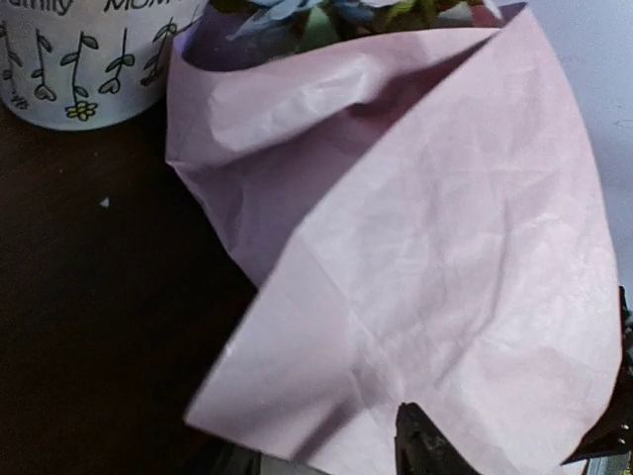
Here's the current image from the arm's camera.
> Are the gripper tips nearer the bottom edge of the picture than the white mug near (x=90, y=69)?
yes
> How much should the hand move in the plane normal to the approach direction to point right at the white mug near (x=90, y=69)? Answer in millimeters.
left by 71, up by 105
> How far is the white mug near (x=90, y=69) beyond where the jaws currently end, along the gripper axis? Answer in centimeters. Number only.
2.3
